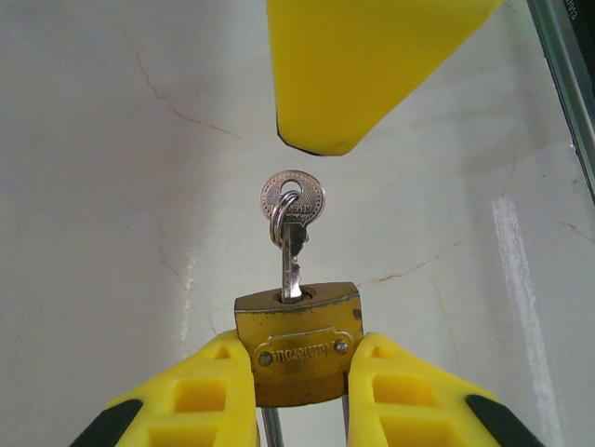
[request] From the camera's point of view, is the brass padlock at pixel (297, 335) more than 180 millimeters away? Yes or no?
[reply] No.
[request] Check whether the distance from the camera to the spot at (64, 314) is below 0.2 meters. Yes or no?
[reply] No.
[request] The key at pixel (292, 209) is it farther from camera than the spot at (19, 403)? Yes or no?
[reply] No.
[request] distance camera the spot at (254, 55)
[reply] 29.3 centimeters.
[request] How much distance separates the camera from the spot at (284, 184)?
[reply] 9.2 centimeters.
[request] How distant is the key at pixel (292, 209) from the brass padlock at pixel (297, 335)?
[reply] 2.9 centimeters.
